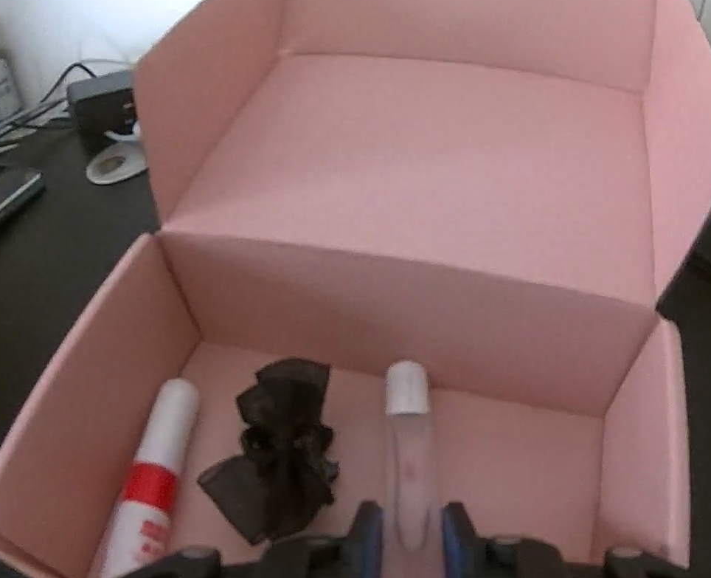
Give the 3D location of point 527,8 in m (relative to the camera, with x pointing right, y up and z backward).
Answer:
(0.067, 0.120, -0.200)

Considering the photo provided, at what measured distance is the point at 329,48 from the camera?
234mm

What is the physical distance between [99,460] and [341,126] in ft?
0.465

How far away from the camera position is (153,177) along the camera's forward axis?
0.170 meters

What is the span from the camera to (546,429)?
175mm

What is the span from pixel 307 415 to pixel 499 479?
0.214ft

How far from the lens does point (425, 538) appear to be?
12.0 centimetres

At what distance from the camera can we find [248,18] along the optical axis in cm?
20.1

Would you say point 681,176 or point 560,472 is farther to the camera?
point 560,472

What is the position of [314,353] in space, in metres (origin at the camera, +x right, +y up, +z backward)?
(-0.015, -0.023, -0.199)

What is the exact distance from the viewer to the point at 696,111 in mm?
136

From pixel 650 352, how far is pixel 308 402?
0.101 metres

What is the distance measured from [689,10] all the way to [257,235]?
172 mm

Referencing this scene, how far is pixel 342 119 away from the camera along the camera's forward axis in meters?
0.199

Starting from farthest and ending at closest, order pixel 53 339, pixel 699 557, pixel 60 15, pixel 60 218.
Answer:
1. pixel 60 15
2. pixel 60 218
3. pixel 53 339
4. pixel 699 557

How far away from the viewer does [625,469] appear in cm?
13.6

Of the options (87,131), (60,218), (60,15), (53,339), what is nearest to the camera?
(53,339)

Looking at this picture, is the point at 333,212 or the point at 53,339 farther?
the point at 53,339

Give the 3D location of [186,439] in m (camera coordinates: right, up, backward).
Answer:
(-0.058, -0.049, -0.176)

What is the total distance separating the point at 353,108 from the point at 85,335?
12.4cm

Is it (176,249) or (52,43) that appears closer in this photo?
(176,249)

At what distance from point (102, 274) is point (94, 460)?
5.00 inches

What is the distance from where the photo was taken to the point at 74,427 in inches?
5.81
